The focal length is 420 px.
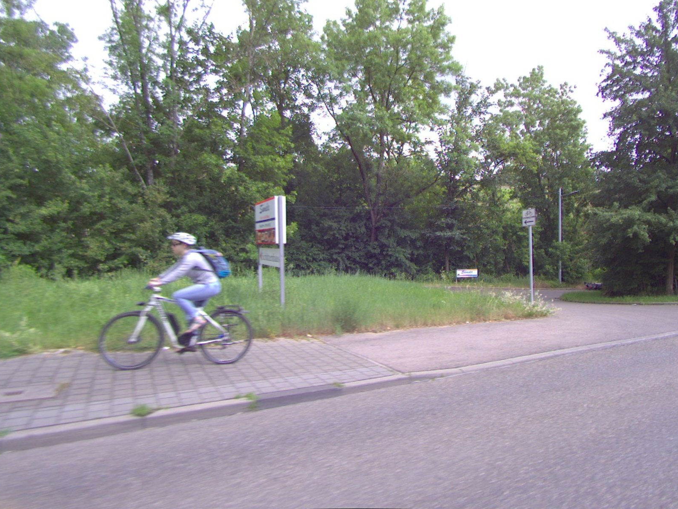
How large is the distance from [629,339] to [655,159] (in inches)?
630

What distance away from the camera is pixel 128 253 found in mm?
20913

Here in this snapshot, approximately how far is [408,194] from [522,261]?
45.9ft

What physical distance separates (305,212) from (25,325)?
3255cm

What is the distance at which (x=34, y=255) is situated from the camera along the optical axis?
65.3 ft

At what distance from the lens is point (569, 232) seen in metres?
39.0

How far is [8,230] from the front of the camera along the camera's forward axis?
61.6 ft

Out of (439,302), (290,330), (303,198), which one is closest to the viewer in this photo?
(290,330)

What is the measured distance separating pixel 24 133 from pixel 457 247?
31.4m

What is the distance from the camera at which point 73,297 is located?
8194 mm

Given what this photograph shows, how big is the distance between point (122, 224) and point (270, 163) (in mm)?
7826

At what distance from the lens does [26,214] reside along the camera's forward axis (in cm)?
1930

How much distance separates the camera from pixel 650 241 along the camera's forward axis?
17.6 m

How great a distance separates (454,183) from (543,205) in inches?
409

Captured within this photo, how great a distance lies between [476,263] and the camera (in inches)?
1622

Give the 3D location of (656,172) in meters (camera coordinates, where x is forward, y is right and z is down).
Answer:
(16.21, 12.88, -3.18)

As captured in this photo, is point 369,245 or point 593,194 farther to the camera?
point 369,245

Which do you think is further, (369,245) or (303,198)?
(303,198)

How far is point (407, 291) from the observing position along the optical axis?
11.3 meters

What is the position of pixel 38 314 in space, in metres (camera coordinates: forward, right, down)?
(7.19, -4.93, 0.96)

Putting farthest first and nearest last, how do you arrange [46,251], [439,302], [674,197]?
[46,251]
[674,197]
[439,302]

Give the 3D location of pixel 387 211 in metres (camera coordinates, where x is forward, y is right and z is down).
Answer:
(35.82, 4.18, -3.59)
